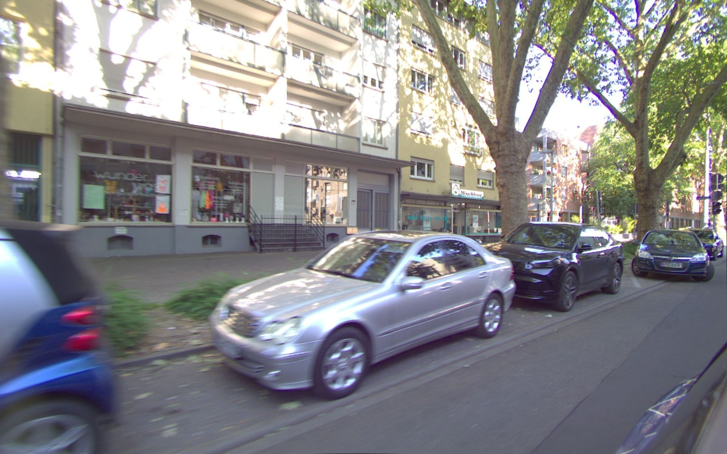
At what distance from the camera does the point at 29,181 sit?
12.2 m

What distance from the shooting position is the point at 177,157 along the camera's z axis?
14.6 meters

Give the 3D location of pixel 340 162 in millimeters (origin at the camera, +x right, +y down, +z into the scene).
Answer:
(-951, -3038, 19575)

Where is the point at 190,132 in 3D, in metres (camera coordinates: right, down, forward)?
(-6.37, -3.29, 14.23)

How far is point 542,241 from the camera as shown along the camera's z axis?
7.72 meters

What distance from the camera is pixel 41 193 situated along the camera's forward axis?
12.3 metres

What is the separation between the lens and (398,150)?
22.5 meters

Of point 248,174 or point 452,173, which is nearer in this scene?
point 248,174

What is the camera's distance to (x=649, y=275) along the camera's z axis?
11.3 meters

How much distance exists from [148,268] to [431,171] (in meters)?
18.4

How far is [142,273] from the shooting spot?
9850mm

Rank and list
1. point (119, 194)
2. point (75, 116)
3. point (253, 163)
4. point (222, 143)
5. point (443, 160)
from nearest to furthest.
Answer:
point (75, 116), point (119, 194), point (222, 143), point (253, 163), point (443, 160)

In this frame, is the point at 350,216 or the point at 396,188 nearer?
the point at 350,216

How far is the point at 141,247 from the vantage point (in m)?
13.9

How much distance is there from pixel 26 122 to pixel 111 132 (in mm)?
2269

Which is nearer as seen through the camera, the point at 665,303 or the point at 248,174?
the point at 665,303

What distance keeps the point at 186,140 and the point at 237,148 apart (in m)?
2.08

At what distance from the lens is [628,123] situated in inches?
751

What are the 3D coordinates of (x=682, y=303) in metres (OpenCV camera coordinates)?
(6.23, 1.51, 7.22)

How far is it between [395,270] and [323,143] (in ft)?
46.7

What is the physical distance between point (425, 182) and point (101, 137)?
56.8 ft

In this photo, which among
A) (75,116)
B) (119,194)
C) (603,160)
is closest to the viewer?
(75,116)

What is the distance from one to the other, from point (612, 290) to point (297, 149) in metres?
13.2
